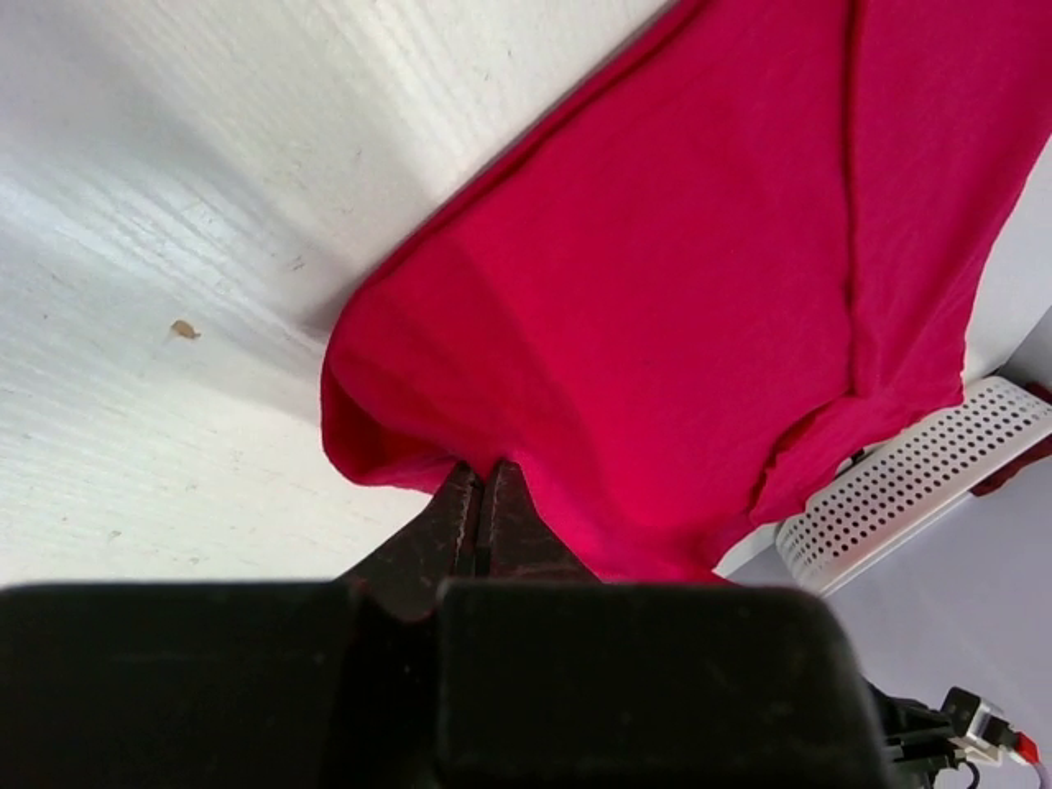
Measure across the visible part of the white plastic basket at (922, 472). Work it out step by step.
Physical size ≈ 32.0 cm
Edges: (789, 570), (1028, 394)
Size in pixels = √((1028 − 789)² + (570 − 394)²) = 297 px
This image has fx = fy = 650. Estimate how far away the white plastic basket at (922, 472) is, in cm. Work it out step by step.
Distance from the camera = focal length × physical size / size in pixels = 650 × 32.0 / 297 = 70.0 cm
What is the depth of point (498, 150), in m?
0.15
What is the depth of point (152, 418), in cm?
16.2
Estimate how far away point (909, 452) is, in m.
0.69
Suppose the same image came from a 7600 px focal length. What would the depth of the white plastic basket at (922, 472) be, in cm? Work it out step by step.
Distance from the camera = focal length × physical size / size in pixels = 7600 × 32.0 / 297 = 818.9 cm
